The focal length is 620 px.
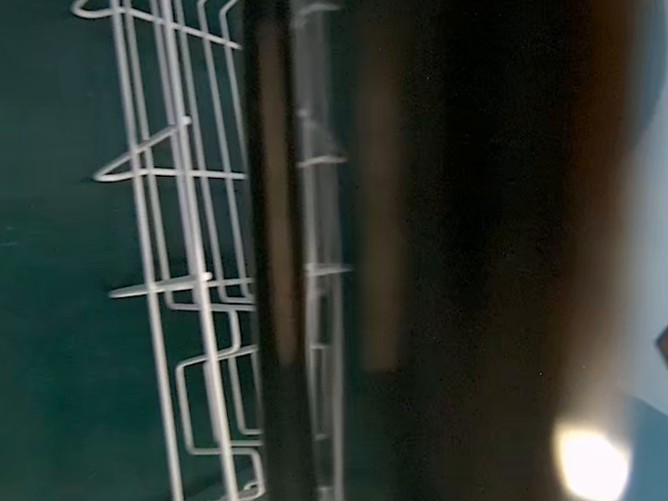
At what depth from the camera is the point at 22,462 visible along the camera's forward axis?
0.35m

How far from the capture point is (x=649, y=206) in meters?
0.85

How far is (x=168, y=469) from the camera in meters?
0.43

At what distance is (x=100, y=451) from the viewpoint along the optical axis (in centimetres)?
39.2

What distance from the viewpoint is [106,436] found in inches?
15.59

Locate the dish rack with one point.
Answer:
(173,192)

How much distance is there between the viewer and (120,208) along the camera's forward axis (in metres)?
0.42

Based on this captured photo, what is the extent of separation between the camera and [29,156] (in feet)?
1.23

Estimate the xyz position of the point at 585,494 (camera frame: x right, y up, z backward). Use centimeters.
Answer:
(2.6, -2.3, -6.5)

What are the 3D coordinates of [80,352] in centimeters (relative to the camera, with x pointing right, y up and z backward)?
(-15.5, -5.7, -38.8)

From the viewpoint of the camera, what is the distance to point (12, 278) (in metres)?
0.36
